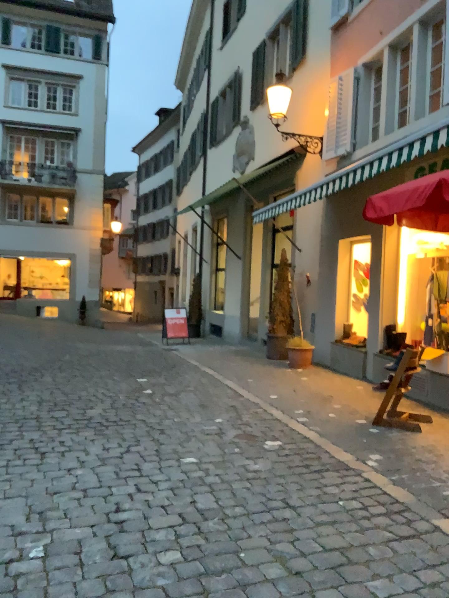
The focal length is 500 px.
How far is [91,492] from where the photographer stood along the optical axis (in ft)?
10.1

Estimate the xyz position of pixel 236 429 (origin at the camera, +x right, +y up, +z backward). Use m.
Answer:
(0.12, -1.26, -4.54)

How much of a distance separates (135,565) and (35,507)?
856 mm

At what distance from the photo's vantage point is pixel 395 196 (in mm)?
3068

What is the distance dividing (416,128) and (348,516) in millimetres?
3042

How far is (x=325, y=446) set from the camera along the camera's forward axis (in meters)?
4.18

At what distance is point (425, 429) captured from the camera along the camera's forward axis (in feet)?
15.1

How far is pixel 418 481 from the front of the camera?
348 centimetres

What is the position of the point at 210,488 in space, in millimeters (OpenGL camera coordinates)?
(-85, -1266, -3215)

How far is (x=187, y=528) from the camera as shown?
2.68m

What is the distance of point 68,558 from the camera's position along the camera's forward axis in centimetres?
235

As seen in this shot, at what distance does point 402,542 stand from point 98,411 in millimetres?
3165

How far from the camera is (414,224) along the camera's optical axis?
3.30 meters

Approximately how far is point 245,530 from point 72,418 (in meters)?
2.49

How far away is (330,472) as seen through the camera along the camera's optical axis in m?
3.60

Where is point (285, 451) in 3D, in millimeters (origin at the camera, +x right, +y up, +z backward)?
(500, -1286, -4035)
